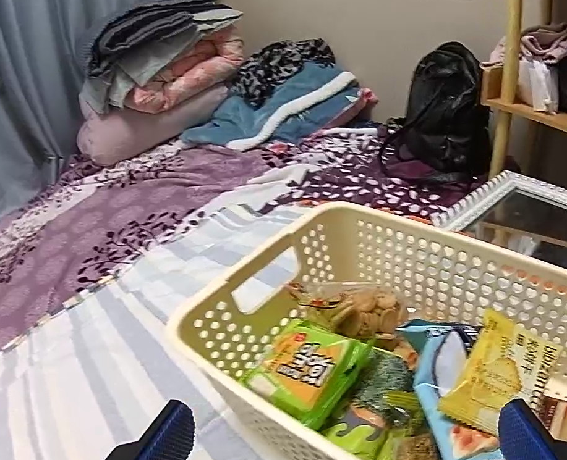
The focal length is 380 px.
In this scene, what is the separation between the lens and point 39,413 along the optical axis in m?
0.334

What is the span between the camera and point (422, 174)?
2.707 ft

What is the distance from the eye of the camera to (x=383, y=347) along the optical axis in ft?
0.914

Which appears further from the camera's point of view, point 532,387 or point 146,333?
point 146,333

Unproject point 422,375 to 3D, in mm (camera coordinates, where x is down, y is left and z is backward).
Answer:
(82, -78, -195)

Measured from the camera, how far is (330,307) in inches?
10.82

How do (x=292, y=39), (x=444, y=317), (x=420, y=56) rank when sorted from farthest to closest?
1. (x=292, y=39)
2. (x=420, y=56)
3. (x=444, y=317)

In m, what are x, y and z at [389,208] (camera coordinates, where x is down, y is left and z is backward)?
(-0.045, -0.205, -0.723)

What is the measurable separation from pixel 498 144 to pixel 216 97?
0.982 metres

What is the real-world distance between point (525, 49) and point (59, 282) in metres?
1.008

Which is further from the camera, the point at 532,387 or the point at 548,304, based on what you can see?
the point at 548,304

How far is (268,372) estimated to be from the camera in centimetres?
23.5

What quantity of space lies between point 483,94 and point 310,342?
1.971ft

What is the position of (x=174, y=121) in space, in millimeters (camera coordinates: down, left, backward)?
(-393, 390, -1281)

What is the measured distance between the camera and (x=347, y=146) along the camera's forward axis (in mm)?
1022

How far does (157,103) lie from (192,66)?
18.0 centimetres

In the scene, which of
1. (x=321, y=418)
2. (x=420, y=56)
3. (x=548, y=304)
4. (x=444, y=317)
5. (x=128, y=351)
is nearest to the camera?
(x=321, y=418)

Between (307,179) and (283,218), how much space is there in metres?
0.285

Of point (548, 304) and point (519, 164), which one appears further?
point (519, 164)

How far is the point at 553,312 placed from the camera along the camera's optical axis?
223 mm

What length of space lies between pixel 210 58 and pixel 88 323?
3.583 feet

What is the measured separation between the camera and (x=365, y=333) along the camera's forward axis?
27.5 centimetres

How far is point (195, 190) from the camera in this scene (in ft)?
3.024
